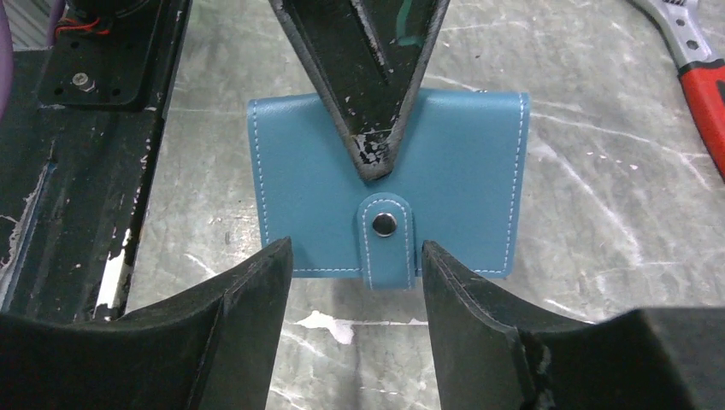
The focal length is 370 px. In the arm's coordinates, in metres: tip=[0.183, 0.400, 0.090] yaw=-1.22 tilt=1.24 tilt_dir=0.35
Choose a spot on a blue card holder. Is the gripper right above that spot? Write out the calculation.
Blue card holder: pixel (446, 198)
Spot straight below the gripper: (355, 250)
Offset right in the picture ≈ 0.036 m
Offset up in the picture ≈ 0.017 m
Picture right, in the arm's axes = (cos(yaw), sin(yaw)) = (cos(-1.22), sin(-1.22)) = (0.344, -0.939)
Picture up, in the arm's axes = (-sin(yaw), cos(yaw)) = (0.939, 0.344)
Move = offset right * picture right + offset up * picture up = 0.036 * (0.344, -0.939) + 0.017 * (0.939, 0.344) = (0.028, -0.028) m
Target = tip + move = (0.183, 0.400) + (0.028, -0.028) = (0.211, 0.372) m
Distance to move = sqrt(0.028^2 + (-0.028)^2) = 0.040 m
Lined up (within 0.02 m)? 0.040 >= 0.02, so no
